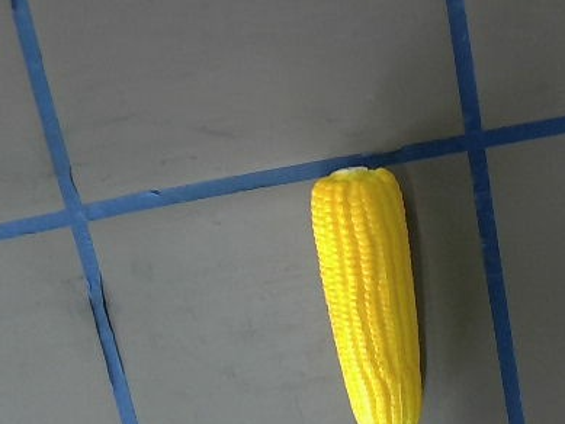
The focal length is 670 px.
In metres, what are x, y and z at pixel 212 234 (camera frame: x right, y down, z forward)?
(-0.041, 0.014, 0.409)

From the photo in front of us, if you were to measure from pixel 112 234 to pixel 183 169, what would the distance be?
60 millimetres

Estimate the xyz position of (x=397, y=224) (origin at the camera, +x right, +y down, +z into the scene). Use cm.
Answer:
(6.1, 0.7, 35.5)

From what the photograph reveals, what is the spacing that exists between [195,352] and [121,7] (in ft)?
0.678

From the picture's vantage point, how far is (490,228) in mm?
383

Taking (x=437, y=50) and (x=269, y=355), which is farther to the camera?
(x=269, y=355)

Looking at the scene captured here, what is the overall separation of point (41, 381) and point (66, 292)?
6.2 centimetres

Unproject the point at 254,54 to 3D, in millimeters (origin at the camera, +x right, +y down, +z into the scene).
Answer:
(-15, -89, 388)

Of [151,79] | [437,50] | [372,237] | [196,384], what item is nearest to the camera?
[372,237]

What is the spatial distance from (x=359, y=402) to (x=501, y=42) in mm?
216

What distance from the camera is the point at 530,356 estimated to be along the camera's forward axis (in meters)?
0.391

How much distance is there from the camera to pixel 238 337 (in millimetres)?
417

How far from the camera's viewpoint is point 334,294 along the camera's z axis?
0.362m

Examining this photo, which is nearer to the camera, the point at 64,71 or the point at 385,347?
the point at 385,347

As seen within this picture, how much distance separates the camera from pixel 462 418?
1.325 feet

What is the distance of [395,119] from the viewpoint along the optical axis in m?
0.382

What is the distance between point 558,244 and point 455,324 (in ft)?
0.253

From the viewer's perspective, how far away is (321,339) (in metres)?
0.410

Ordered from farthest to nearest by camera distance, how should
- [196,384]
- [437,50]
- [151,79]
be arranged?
1. [196,384]
2. [151,79]
3. [437,50]

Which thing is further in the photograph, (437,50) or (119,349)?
(119,349)

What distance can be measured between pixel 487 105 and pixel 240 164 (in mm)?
146

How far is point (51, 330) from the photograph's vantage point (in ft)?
1.423

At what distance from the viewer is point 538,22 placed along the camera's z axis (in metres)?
0.362
